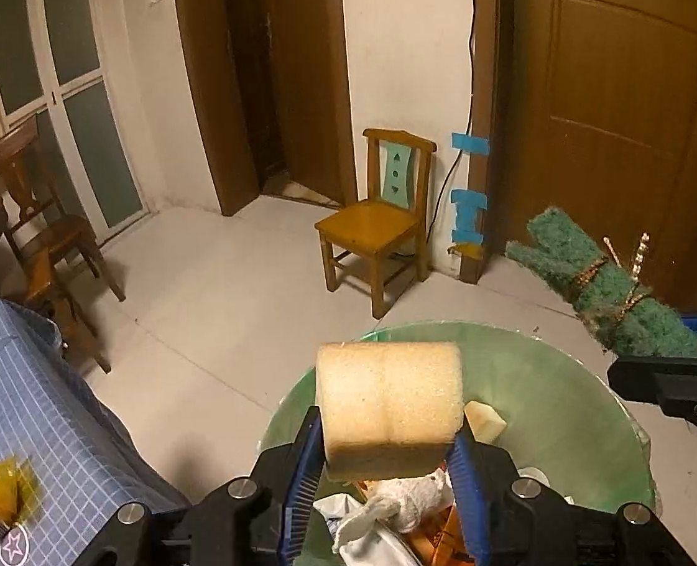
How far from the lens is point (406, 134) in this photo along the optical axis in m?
1.06

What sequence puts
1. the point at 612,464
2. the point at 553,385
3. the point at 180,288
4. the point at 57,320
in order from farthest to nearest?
1. the point at 180,288
2. the point at 57,320
3. the point at 553,385
4. the point at 612,464

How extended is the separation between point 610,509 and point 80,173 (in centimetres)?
229.9

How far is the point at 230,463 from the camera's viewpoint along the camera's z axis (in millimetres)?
861

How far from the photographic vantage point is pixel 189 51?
1346mm

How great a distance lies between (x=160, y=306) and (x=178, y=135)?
0.91 meters

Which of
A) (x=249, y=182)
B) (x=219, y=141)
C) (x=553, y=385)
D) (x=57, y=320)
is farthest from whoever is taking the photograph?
(x=249, y=182)

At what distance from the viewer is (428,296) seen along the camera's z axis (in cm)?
124.0

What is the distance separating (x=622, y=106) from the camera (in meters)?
0.81

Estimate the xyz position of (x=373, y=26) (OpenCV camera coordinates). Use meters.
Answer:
(0.053, -0.745, 0.921)

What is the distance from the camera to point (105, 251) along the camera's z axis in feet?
5.89

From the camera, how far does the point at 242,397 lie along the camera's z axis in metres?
1.02

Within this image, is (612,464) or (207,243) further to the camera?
(207,243)

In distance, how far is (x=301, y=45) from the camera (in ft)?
4.77

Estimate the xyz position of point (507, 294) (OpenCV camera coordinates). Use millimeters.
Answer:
(535, 33, 1215)

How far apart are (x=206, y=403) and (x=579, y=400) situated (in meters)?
1.01

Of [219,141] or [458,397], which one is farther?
[219,141]

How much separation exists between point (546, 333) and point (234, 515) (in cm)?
119.5

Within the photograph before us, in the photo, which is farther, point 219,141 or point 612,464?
point 219,141

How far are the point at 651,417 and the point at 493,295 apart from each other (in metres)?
0.66

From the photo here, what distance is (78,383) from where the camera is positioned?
0.40 metres

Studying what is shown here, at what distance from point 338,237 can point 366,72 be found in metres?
0.52

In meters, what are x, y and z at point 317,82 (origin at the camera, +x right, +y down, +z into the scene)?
(-0.153, -0.889, 1.523)
